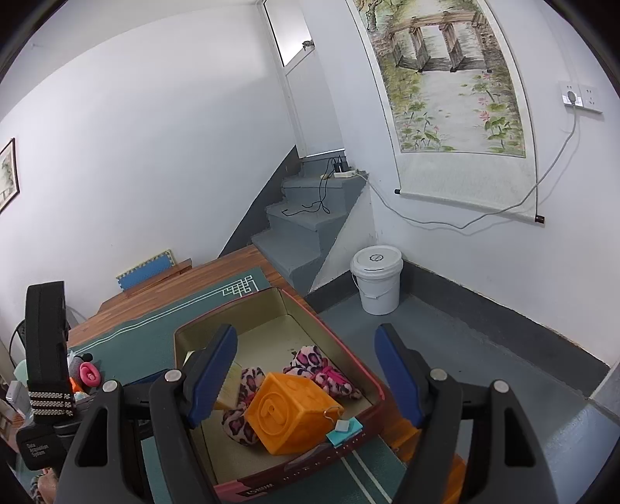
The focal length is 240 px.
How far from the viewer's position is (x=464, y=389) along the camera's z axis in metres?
0.063

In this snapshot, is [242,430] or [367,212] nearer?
[242,430]

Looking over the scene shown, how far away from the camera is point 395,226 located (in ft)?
4.334

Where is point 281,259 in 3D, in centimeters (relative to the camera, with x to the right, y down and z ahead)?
(-15.0, -3.5, 155.5)

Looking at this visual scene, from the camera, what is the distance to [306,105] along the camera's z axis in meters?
1.658

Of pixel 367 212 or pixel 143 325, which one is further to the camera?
pixel 367 212

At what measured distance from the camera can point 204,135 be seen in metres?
1.648

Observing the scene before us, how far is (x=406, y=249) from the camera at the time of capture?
4.321 ft

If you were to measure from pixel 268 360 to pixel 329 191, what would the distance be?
131.6cm

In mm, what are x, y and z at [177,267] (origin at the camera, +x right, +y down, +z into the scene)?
(-1033, 23, 1740)

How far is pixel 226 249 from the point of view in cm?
206.4

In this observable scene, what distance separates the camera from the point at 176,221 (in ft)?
5.841

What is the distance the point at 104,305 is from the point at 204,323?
1989mm

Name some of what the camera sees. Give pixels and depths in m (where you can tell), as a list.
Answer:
- small teal tag [344, 428]: 0.135 m
- orange cube [291, 417]: 0.151 m
- scroll painting [446, 78]
- wooden table [233, 268]: 0.615 m
- white bucket [377, 281]: 1.283 m
- stairs [310, 229]: 1.440 m

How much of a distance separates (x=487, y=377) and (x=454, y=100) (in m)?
1.210

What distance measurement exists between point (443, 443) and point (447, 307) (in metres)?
1.380

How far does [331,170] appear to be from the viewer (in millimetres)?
1563

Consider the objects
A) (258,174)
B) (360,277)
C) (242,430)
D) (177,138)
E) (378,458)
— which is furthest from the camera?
(258,174)
